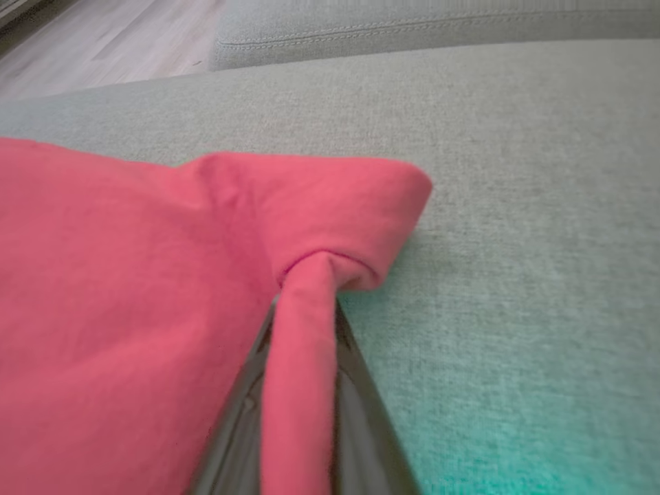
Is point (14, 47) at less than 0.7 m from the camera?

no

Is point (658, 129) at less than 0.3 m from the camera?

yes

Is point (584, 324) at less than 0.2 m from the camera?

yes

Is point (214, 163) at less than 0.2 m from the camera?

yes

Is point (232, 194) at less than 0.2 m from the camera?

yes

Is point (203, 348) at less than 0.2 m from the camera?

yes

